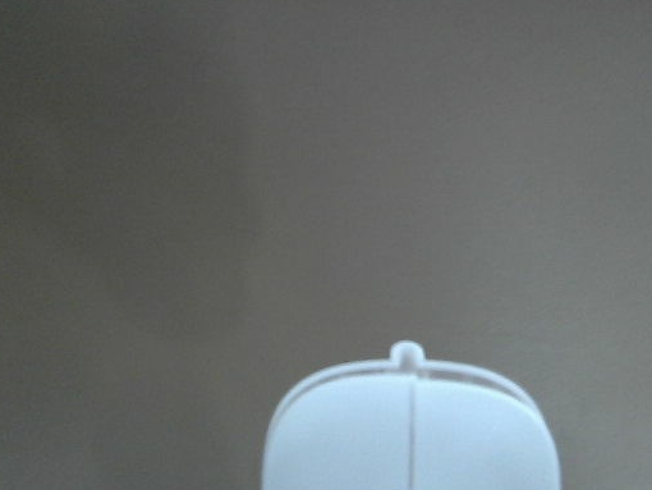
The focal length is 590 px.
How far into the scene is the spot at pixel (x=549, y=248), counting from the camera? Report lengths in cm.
27.9
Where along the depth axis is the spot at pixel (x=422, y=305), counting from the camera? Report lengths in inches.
11.2
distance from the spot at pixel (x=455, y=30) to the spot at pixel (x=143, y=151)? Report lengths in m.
0.139
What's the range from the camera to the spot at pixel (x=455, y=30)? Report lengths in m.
0.244
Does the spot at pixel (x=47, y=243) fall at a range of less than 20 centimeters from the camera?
no
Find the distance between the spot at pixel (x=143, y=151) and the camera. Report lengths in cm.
25.1
